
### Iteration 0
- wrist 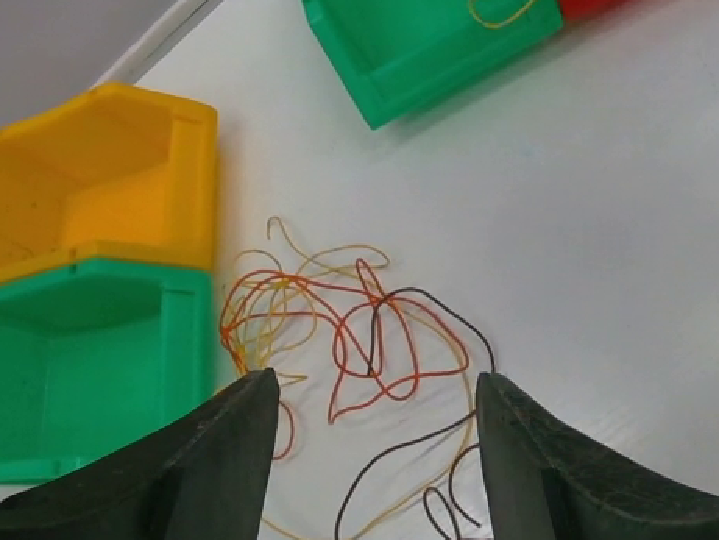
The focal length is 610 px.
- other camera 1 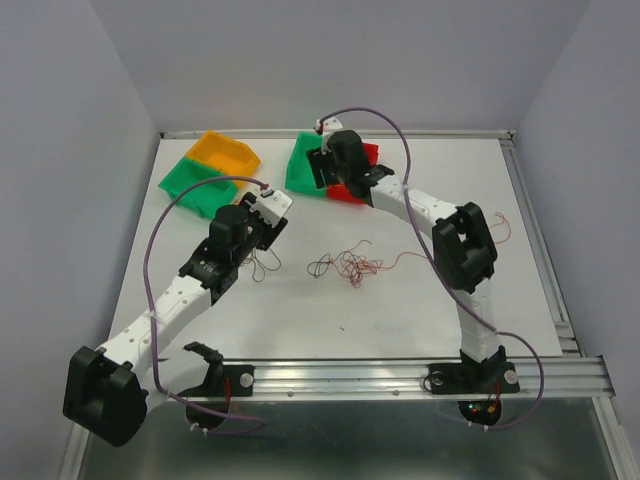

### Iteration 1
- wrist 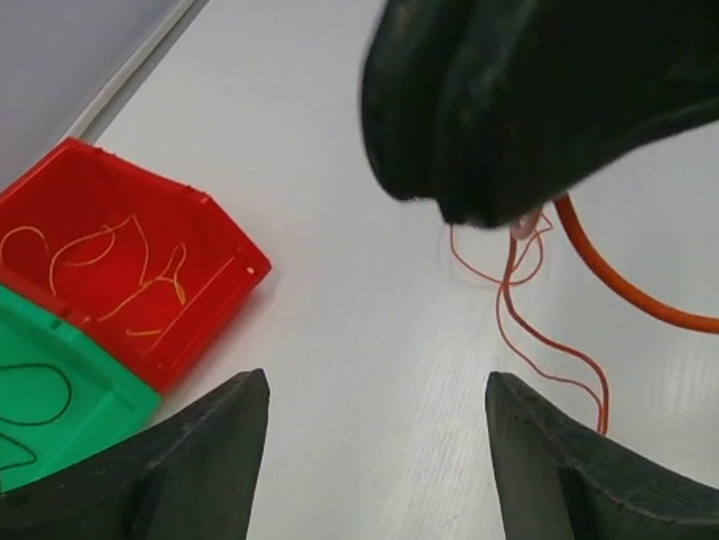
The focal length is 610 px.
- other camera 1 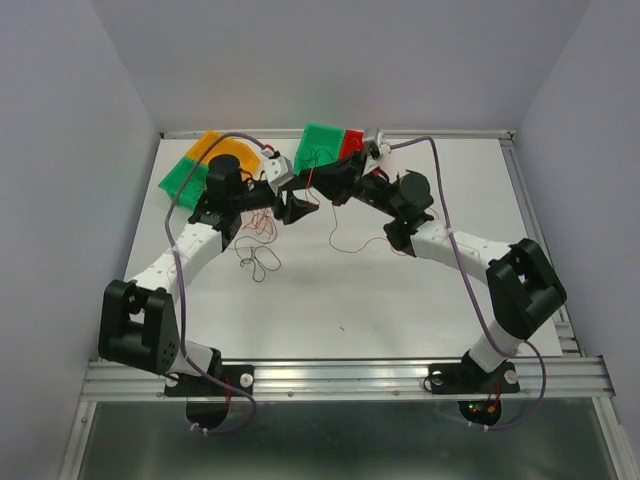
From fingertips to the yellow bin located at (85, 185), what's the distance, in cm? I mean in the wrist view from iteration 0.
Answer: 42.3
